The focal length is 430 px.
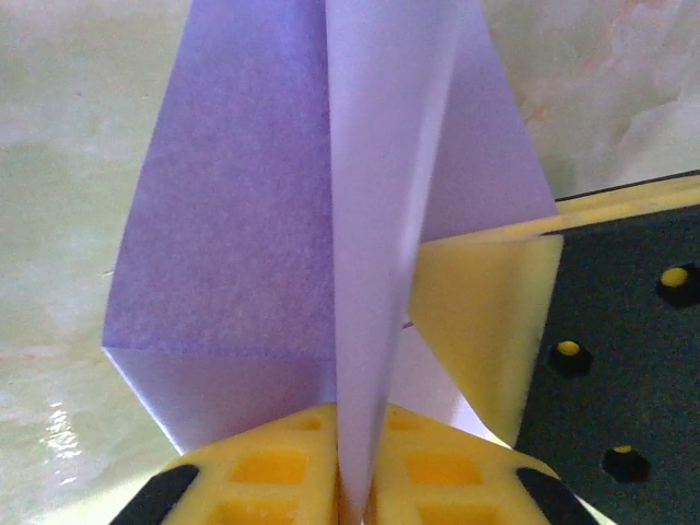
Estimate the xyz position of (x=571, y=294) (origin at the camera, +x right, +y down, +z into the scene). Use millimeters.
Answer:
(31, 5, 61)

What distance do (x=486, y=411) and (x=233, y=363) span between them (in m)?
0.05

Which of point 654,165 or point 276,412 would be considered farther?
point 654,165

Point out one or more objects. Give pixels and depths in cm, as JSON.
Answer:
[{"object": "paper plane", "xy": [242, 219], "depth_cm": 8.4}]

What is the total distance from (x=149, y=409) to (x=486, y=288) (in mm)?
71

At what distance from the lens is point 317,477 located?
62mm

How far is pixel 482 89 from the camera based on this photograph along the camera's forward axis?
0.09 metres

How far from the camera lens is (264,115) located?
0.08 meters

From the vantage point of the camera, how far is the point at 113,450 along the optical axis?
9.0 centimetres

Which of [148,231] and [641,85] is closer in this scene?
[148,231]

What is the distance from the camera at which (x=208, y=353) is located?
84 millimetres

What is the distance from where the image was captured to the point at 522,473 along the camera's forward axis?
2.45 inches

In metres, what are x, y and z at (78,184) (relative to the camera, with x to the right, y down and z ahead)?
(-0.049, -0.014, 0.076)

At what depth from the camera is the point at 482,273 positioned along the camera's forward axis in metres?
0.07

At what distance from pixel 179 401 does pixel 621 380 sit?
0.08 metres

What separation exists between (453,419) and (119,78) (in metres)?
0.11

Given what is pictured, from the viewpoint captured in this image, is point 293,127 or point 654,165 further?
point 654,165

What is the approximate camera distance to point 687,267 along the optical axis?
0.06 metres
